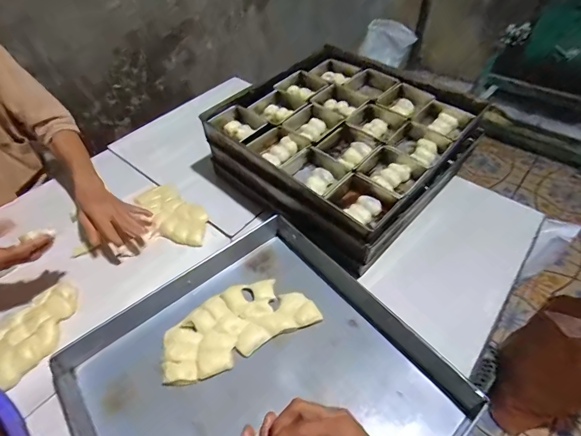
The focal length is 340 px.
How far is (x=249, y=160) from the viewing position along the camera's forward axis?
0.71 meters

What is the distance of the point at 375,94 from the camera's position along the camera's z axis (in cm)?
84.2

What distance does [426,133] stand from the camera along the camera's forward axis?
2.368 feet

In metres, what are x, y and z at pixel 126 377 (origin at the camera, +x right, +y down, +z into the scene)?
(-0.257, 0.250, 0.531)

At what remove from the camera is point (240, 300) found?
617 mm

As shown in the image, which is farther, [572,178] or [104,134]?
[572,178]

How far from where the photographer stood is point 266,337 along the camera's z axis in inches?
22.64

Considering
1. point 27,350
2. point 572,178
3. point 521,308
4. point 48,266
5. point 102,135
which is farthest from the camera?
point 572,178

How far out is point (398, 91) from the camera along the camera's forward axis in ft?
2.82

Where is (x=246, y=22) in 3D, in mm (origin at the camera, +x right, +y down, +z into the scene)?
(-206, -914, 1584)

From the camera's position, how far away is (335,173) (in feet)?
2.33

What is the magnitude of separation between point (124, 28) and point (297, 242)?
1.05 metres

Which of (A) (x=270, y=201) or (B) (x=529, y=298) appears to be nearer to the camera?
(A) (x=270, y=201)

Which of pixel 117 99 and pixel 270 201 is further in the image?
pixel 117 99

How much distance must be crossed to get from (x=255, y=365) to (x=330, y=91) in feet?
2.10

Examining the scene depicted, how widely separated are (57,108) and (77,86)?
429 mm

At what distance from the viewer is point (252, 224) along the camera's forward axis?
0.73 m

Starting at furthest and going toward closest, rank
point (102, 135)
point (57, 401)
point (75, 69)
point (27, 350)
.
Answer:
point (102, 135)
point (75, 69)
point (27, 350)
point (57, 401)

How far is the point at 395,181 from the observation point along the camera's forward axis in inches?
26.83

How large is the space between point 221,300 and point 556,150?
2.50m

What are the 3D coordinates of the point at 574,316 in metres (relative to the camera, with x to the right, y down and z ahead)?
(0.881, 0.306, 1.051)

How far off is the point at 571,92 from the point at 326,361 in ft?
8.53

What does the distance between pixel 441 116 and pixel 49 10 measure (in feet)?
3.77
